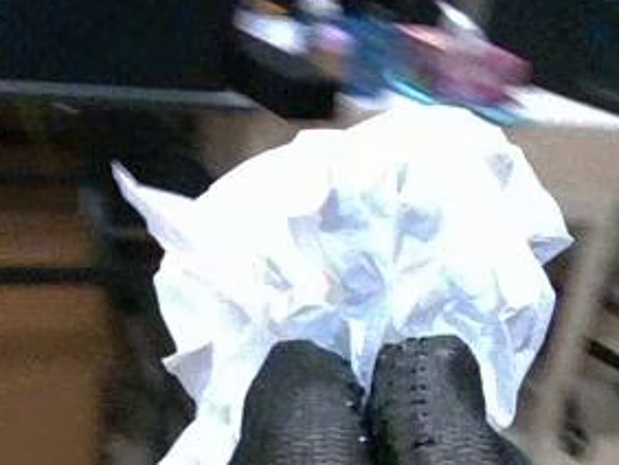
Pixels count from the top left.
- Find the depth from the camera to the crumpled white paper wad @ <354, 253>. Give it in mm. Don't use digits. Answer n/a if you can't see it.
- one hundred ten millimetres
